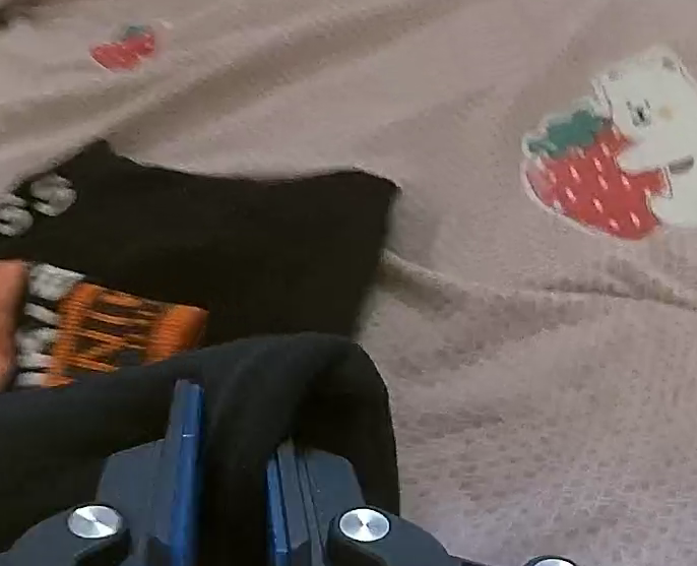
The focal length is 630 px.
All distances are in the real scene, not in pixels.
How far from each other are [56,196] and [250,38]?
13.6 centimetres

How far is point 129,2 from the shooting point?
0.400 metres

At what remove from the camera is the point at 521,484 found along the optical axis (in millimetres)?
160

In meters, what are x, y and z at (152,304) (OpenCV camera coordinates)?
(-0.067, 0.008, 0.208)

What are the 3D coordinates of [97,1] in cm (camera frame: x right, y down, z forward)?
(-18.6, -21.7, 41.3)

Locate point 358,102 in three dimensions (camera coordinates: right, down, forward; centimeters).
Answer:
(0.6, -8.2, 27.8)

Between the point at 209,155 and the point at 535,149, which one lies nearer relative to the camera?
the point at 535,149

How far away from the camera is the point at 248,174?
26.4cm

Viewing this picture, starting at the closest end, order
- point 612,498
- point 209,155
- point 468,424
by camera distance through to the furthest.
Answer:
point 612,498 → point 468,424 → point 209,155

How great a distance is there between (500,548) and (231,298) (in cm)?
11.6

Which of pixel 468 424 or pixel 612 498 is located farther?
pixel 468 424

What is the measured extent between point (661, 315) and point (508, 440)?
64 mm

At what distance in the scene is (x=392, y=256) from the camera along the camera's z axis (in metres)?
0.216

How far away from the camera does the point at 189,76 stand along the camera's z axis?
0.307 m

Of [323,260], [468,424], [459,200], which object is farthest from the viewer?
[459,200]

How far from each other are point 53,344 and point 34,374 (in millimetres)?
14

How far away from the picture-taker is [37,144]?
1.062ft

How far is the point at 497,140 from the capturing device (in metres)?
0.240

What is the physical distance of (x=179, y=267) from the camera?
218 millimetres

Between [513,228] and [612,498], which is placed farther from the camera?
[513,228]

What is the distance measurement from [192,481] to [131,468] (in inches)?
0.44

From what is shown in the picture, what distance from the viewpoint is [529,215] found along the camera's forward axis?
21.4cm

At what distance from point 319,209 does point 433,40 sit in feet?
0.440
